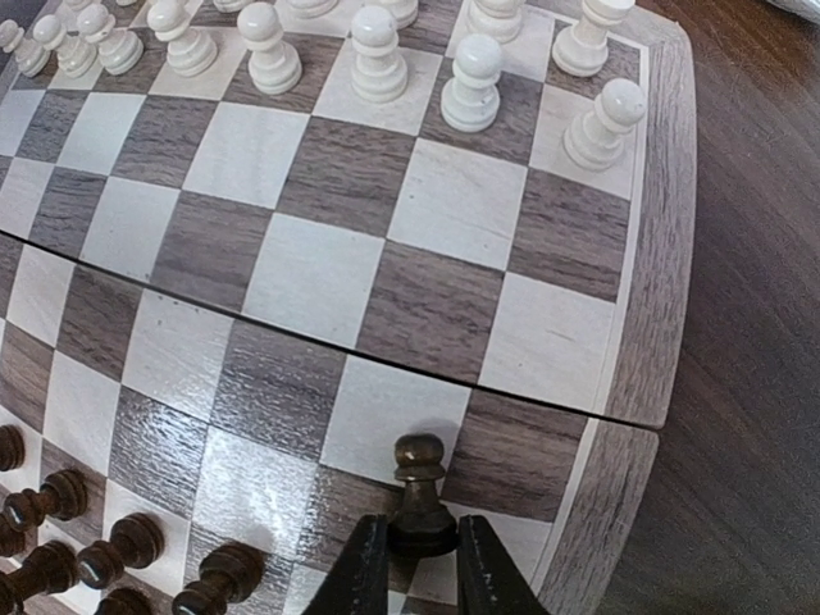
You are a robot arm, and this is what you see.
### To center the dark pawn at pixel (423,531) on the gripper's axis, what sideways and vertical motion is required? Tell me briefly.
Correction is 0.0 centimetres to the left and 0.7 centimetres up.

